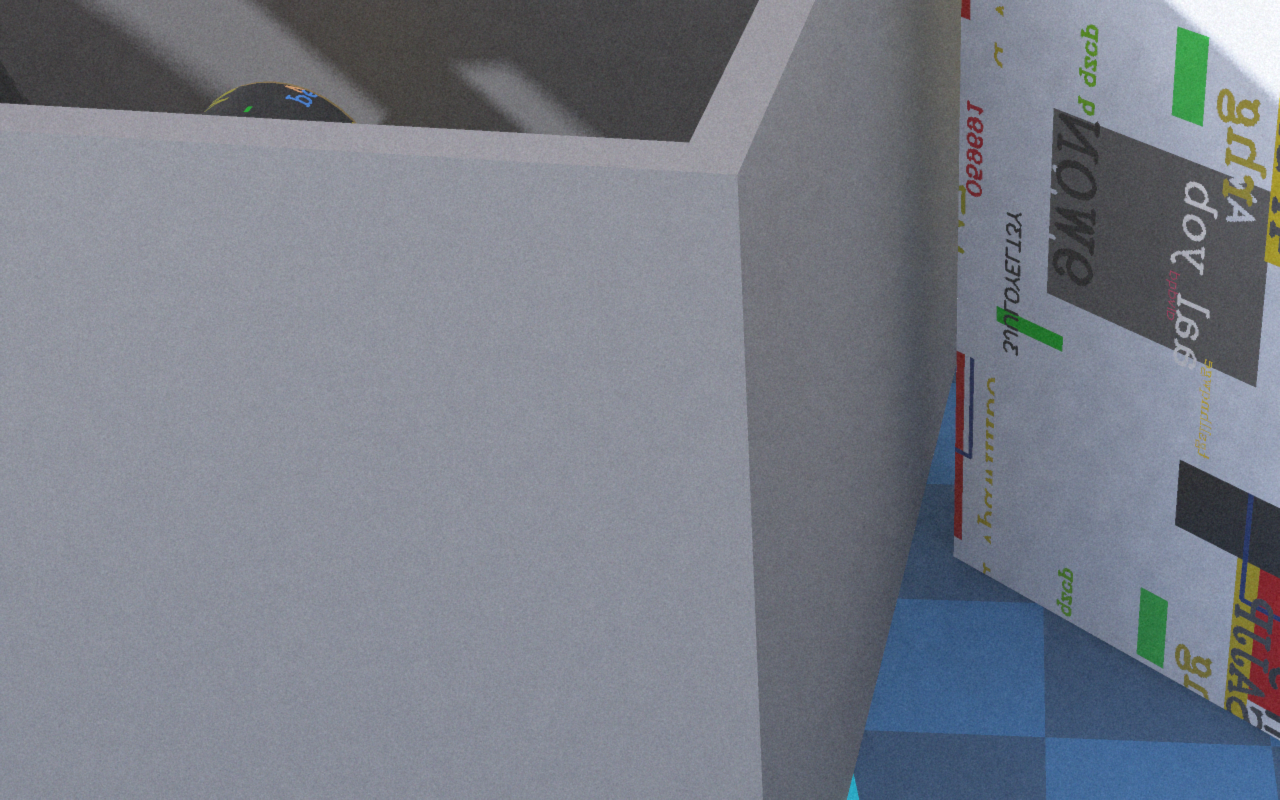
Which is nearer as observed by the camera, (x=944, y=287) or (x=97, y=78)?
(x=944, y=287)

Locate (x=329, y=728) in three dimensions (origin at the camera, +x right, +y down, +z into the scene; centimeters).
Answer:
(-4.9, 5.2, 38.6)

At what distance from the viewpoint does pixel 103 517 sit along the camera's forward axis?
0.373m

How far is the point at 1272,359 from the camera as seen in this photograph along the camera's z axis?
0.434 metres

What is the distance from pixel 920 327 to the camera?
1.696 feet

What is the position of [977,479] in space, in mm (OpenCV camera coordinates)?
(71, 17, 511)

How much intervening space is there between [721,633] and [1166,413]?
0.139 meters

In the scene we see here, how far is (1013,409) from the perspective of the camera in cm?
49.3

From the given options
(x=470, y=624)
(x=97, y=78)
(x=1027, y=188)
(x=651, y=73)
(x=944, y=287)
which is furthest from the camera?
(x=97, y=78)

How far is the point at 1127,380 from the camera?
0.464 metres

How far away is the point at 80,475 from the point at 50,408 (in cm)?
1.2

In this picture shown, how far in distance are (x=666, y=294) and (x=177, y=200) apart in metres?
0.070

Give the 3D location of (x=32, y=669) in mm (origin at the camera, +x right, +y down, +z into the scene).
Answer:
(-98, 44, 394)

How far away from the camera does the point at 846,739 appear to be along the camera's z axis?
45.7cm

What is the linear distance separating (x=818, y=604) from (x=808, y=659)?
0.011 meters

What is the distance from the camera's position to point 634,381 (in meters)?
0.336

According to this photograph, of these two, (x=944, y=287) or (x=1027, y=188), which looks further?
(x=944, y=287)

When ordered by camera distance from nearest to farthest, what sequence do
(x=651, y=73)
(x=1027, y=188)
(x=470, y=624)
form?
(x=470, y=624) → (x=1027, y=188) → (x=651, y=73)

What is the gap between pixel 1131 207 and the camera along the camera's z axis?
0.445 m

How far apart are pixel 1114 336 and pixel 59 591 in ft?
0.662

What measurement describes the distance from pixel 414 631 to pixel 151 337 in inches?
2.36

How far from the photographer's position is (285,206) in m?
0.334
